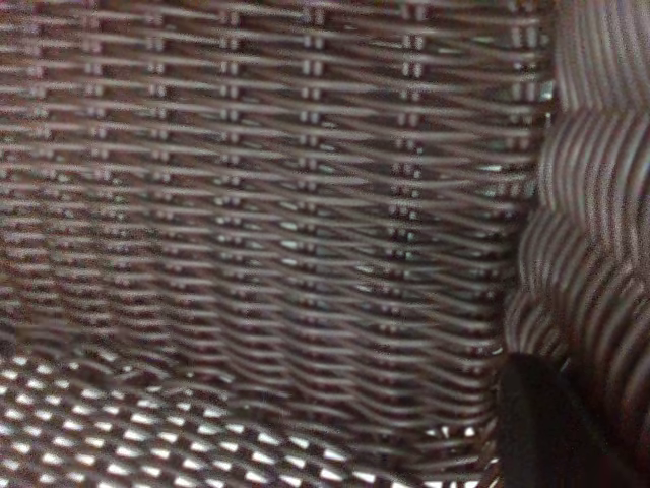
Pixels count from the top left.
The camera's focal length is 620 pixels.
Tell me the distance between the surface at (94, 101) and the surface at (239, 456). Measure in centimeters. Approximately 11.7 cm.
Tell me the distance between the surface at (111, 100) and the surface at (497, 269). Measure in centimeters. Approximately 12.1 cm.
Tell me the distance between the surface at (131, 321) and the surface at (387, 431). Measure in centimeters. Approximately 9.1 cm.
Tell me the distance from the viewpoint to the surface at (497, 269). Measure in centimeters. Estimated at 16.5 cm.
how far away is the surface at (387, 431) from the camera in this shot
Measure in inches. Somewhere near 7.4 in.
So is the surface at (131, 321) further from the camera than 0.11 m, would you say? yes
